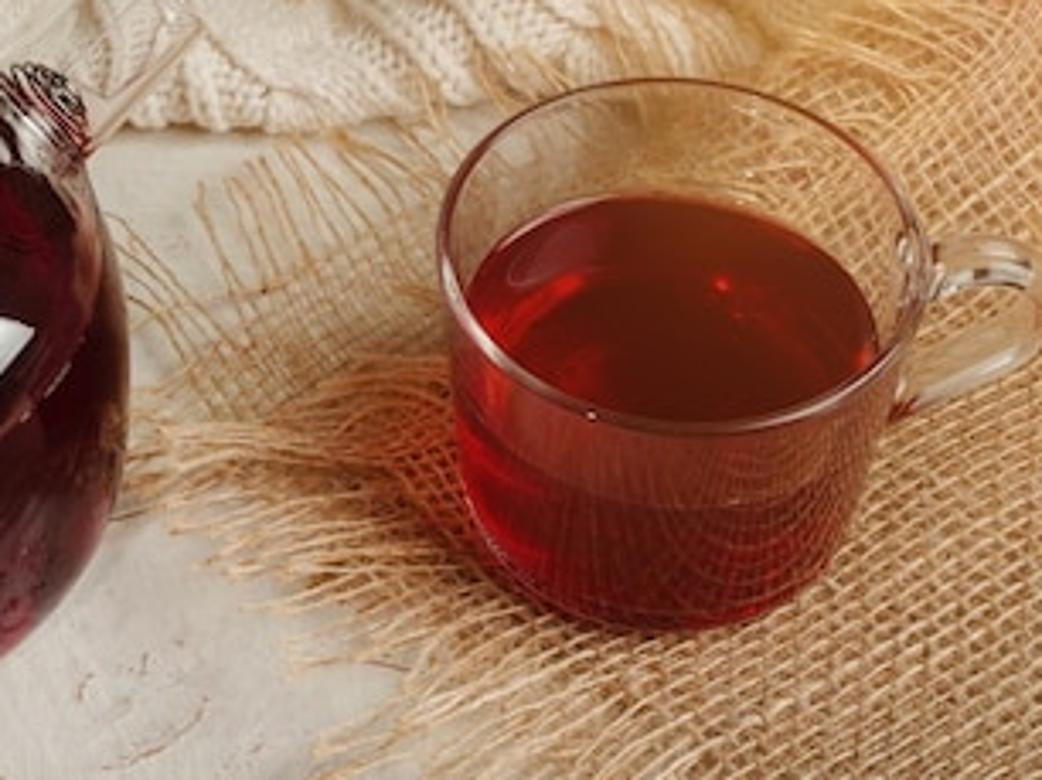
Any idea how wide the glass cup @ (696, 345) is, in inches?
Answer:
Roughly 4.2 inches.
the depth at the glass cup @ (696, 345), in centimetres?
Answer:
Estimated at 78.7 centimetres.
